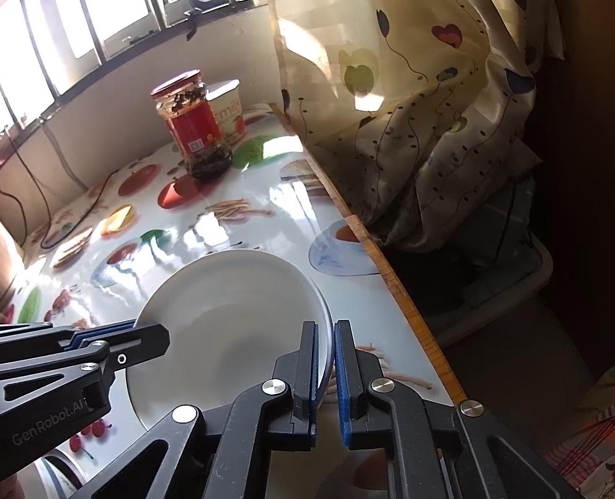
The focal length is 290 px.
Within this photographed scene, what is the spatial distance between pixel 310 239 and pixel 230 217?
0.095m

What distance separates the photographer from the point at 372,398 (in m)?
0.072

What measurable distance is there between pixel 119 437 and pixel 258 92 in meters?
0.577

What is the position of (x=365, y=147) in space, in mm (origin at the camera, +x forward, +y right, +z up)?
(411, 87, 155)

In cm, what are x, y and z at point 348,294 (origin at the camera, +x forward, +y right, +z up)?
(18.9, 2.7, -3.0)

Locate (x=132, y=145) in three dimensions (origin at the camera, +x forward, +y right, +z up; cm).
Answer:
(49.7, -37.2, 21.9)

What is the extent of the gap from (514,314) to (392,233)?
56.4 cm

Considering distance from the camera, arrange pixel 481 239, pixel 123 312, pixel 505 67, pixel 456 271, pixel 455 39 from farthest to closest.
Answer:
pixel 456 271, pixel 481 239, pixel 455 39, pixel 505 67, pixel 123 312

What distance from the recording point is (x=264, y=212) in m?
0.269

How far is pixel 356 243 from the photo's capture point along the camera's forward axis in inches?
8.56

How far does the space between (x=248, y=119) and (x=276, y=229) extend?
0.308 meters

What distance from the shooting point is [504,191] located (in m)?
0.447

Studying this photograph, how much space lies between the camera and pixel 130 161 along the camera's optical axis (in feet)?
1.687

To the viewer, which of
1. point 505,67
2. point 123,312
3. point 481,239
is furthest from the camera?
point 481,239

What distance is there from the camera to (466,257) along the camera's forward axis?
0.508 metres

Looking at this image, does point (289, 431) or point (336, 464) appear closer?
point (289, 431)

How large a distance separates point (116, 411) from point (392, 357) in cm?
21.3

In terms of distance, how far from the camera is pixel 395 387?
0.241ft

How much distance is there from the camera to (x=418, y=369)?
14.5 centimetres

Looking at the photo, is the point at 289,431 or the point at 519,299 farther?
the point at 519,299

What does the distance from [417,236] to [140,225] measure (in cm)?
40.1

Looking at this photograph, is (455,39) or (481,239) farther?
(481,239)

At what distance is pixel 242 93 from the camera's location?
1.626 ft
